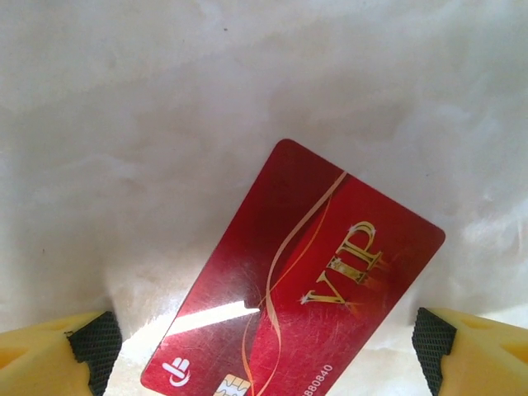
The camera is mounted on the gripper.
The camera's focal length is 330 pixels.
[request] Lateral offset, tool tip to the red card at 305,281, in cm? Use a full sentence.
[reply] The arm's lateral step to align the jaws with the red card at 305,281 is 1.1 cm to the right.
